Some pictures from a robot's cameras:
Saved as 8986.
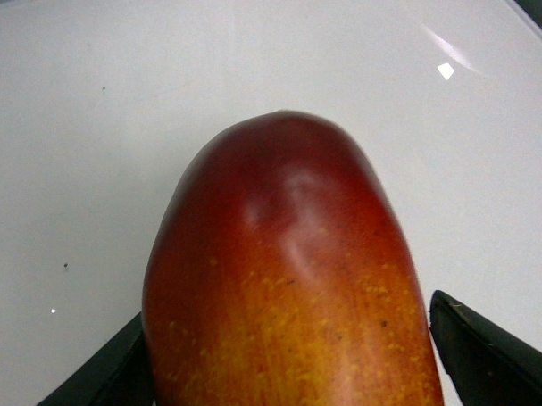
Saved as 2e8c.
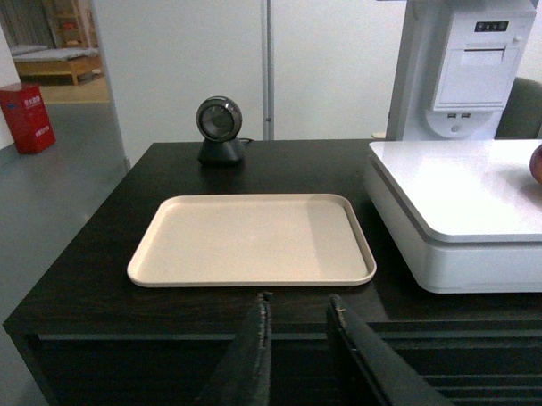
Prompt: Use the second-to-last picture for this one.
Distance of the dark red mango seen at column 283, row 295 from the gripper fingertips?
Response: 3.8 centimetres.

